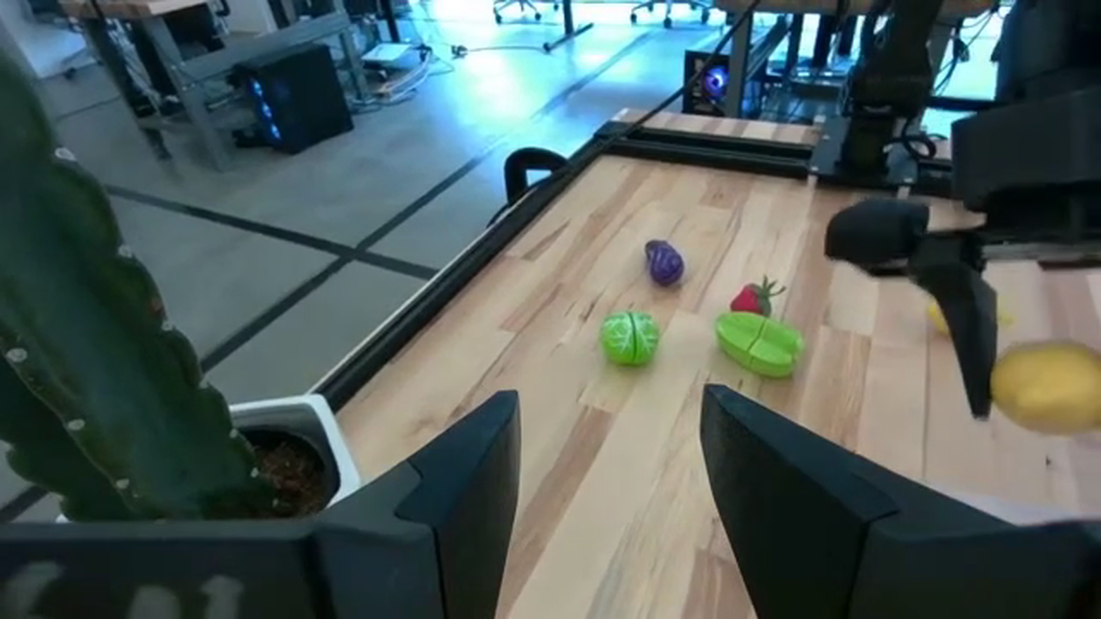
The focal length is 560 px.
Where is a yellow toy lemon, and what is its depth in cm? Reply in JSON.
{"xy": [1045, 379], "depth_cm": 24.3}
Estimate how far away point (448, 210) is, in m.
2.621
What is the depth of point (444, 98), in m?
3.899
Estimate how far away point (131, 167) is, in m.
3.358
